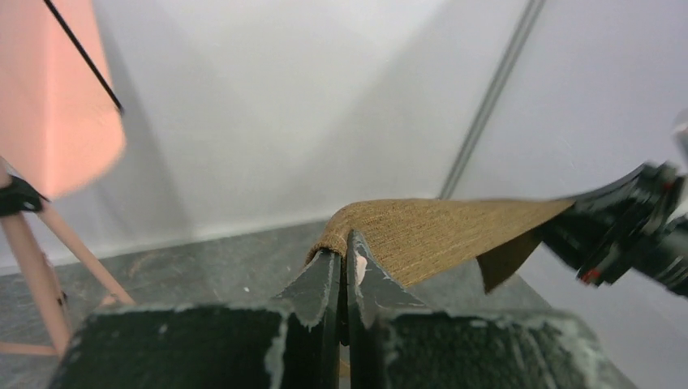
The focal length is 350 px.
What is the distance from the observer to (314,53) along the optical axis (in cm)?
65.0

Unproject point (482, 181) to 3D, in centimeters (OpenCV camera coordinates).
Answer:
(37.8, -4.2, 99.3)

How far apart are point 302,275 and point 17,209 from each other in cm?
38.6

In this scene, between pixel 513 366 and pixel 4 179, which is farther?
pixel 4 179

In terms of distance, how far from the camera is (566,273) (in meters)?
0.808

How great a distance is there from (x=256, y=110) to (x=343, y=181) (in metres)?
0.294

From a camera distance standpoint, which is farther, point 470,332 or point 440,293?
point 440,293

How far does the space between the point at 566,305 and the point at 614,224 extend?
659 millimetres

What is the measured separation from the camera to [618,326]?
728 millimetres

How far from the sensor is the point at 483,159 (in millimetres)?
979

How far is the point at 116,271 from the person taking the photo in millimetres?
628

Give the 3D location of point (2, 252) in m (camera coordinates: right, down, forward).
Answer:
(-0.565, 0.092, 0.566)

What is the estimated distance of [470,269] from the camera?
0.857 meters

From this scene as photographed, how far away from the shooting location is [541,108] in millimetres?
826

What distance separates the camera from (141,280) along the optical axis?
62.4 centimetres

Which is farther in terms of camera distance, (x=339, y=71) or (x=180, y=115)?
(x=339, y=71)

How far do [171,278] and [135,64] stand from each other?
1.214 feet

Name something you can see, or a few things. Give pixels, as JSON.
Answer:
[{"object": "napkin", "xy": [454, 231]}]
